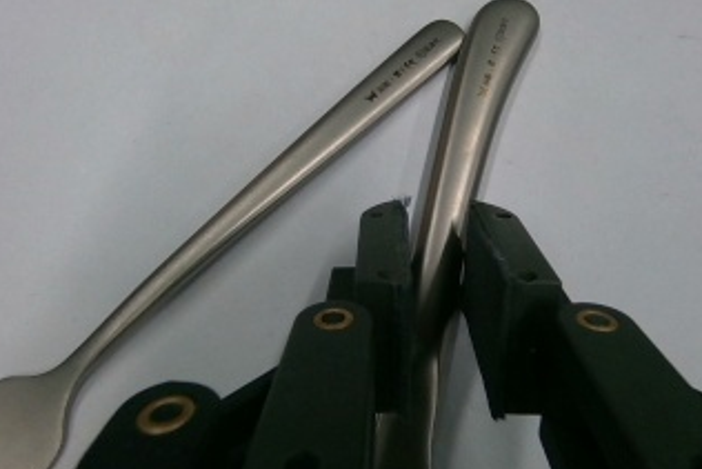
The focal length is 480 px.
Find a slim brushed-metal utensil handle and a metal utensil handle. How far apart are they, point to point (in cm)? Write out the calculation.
Slim brushed-metal utensil handle: pixel (503, 30), depth ≈ 13.6 cm
Metal utensil handle: pixel (429, 47), depth ≈ 13.6 cm
Difference across the image ≈ 2.1 cm
Depth difference = 13.6 − 13.6 = 0.0 cm
Straight-line distance = √(difference across the image² + depth difference²) = √(2.1² + 0.0²) = 2.1 cm
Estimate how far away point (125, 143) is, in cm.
12.5
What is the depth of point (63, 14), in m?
0.141
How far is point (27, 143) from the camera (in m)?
0.124
